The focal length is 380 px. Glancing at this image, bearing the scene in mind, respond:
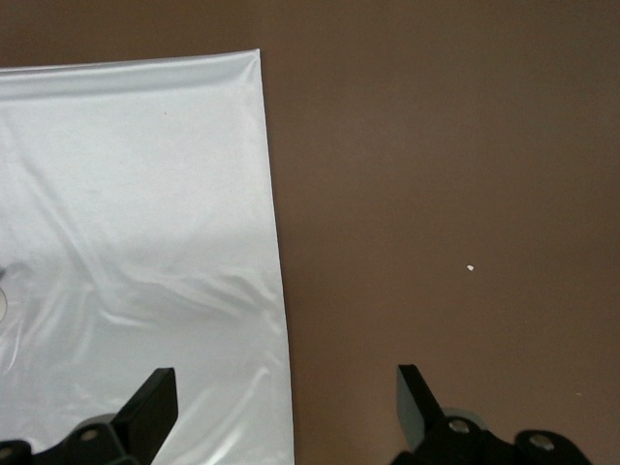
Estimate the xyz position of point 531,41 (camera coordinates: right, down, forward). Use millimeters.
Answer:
(325, -286, 550)

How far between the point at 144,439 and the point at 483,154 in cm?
58.3

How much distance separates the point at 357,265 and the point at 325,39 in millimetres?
343

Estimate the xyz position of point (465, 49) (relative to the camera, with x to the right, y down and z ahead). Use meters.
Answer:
(0.227, -0.273, 0.551)

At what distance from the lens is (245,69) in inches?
21.57

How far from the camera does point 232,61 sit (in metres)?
0.546

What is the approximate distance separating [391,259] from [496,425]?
0.348 metres

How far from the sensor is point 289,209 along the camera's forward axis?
0.579m

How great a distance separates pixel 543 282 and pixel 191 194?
57.7 cm

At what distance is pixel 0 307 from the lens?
0.588 meters

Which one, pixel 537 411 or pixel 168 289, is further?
pixel 537 411

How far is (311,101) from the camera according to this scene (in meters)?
0.557

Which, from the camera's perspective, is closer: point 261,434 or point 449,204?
point 449,204

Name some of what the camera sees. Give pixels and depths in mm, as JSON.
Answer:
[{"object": "cloth", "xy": [135, 193], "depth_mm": 572}]

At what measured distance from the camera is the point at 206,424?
623 millimetres

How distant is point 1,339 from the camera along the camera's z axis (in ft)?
1.968

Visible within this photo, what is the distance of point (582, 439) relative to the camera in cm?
64.2
